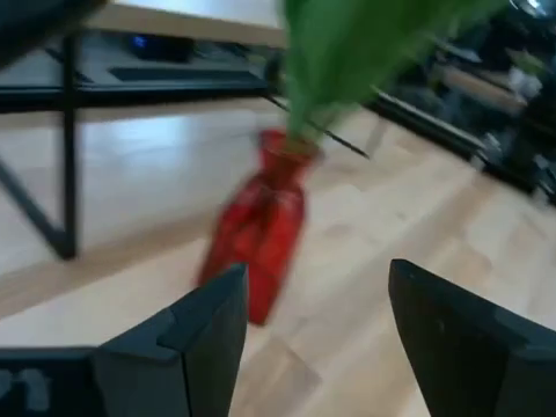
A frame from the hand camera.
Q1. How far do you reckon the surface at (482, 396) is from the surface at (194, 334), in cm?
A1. The direct distance between the surface at (482, 396) and the surface at (194, 334) works out to 5.1 centimeters.

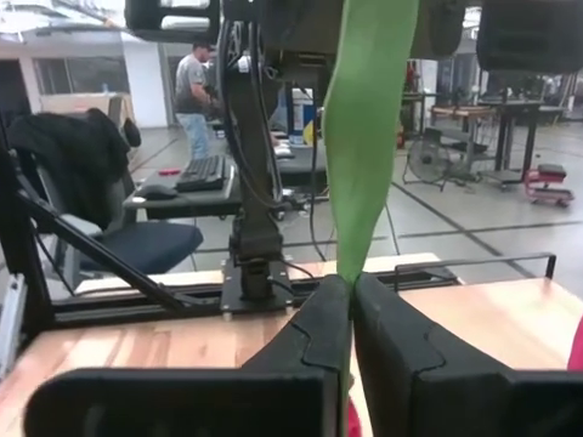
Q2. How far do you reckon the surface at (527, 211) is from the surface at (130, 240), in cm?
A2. The direct distance between the surface at (527, 211) and the surface at (130, 240) works out to 341.1 centimeters.

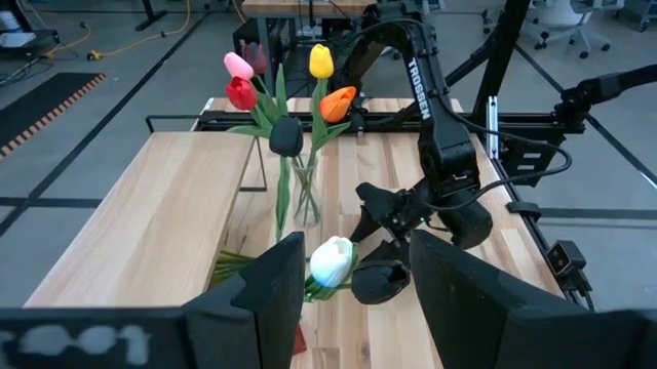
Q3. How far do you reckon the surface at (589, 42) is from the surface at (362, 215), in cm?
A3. The direct distance between the surface at (589, 42) and the surface at (362, 215) works out to 439.3 centimeters.

